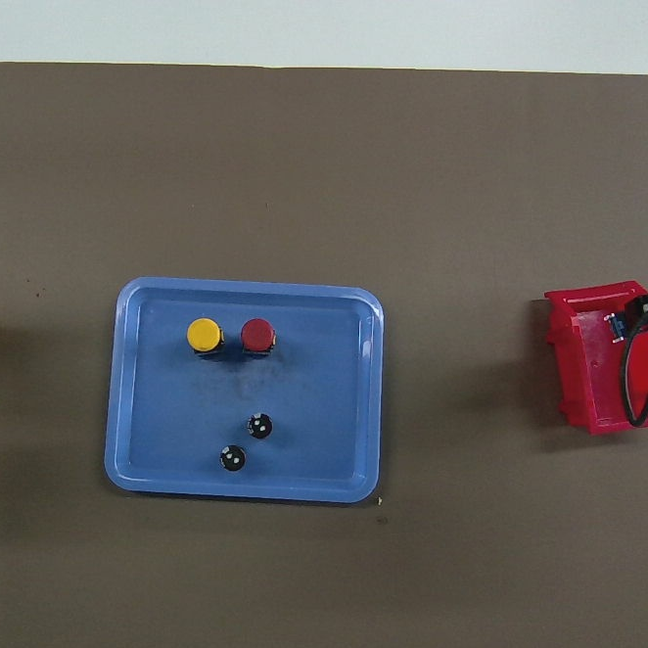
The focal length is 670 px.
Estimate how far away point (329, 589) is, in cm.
82.4
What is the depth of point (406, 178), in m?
0.883
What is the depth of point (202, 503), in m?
0.839
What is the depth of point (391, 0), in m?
0.915
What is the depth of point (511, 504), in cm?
83.9
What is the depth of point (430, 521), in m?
0.837
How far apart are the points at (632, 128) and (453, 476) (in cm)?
51.7
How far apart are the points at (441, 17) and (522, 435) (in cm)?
57.0
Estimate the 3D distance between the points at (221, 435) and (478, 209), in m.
0.445
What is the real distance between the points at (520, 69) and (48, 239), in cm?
66.7
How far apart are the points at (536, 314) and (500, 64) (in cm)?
34.3
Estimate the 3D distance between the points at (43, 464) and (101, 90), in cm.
49.5
